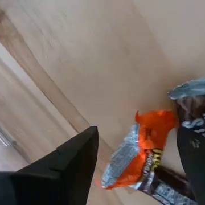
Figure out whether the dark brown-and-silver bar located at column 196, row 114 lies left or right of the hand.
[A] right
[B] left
A
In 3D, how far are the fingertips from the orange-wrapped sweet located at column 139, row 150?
0.7 inches
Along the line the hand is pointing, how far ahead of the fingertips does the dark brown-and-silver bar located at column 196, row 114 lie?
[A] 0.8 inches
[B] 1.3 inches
A
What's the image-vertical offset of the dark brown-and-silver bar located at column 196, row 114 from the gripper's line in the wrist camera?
up by 0.2 inches
